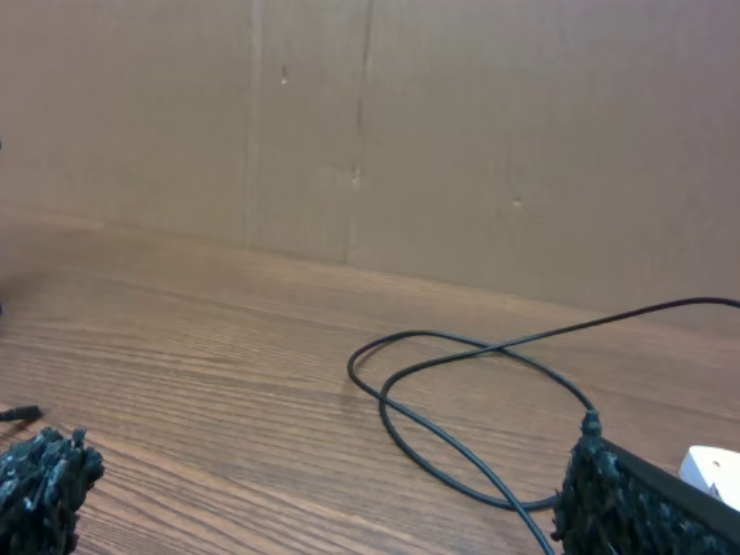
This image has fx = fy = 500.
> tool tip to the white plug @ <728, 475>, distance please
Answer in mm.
~357 millimetres
